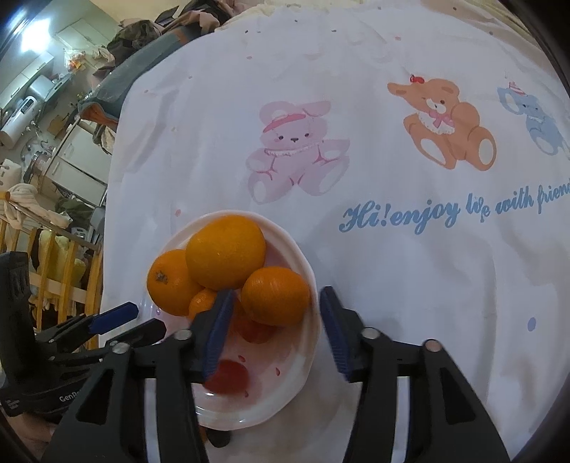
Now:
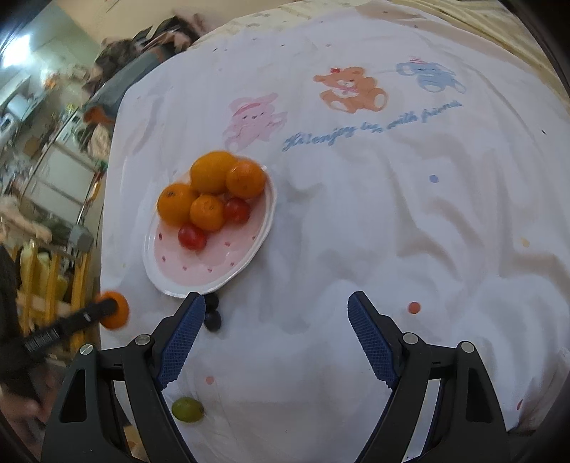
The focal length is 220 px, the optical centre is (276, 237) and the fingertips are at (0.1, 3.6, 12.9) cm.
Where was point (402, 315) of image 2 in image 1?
out of view
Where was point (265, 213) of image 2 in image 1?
[301, 354]
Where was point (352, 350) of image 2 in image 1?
out of view
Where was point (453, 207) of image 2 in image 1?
[535, 372]
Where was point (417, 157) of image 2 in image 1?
[525, 280]
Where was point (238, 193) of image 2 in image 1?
[260, 318]
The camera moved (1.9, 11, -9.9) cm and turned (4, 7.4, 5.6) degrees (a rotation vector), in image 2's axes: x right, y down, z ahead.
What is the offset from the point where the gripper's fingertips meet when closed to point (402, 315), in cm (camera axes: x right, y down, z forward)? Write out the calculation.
In image 1: out of view, so can't triangulate
Estimated depth ≈ 14.7 cm
Right of the camera ≈ 10.1 cm
Down from the camera ≈ 6.3 cm
Offset = (right, down, depth) − fingertips = (10.1, 6.3, 14.7) − (0.1, 3.6, 12.9) = (10.0, 2.7, 1.8) cm
Between the fingers? no
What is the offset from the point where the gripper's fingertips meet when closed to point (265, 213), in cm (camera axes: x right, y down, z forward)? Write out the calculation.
In image 1: (301, 354)
Lens distortion: noticeable, but triangulation still works here
Corrected for the turn = (301, 354) rotated by (-4, -7.4, -5.6) degrees = (285, 371)
Disparity in y = 371 − 213 = 158 px
Pixels from centre = 371 − 237 = 134 px
Depth = (focal length × move down − pixels from centre × move ahead) ÷ disparity = (220 × 11 − 134 × (-9.9)) ÷ 158 = (2420 − (-1326.6)) ÷ 158 = 3746.6 ÷ 158 = 23.7 cm
Right of the camera = (x − centre x) × depth ÷ focal length = (265 − 276) × 23.7 ÷ 220 = -1.2 cm
Down from the camera = (y − centre y) × depth ÷ focal length = (213 − 237) × 23.7 ÷ 220 = -2.6 cm
Offset = (right, down, depth) − fingertips = (-1.2, -2.6, 23.7) − (0.1, 3.6, 12.9) = (-1.3, -6.2, 10.8) cm
Between the fingers? no
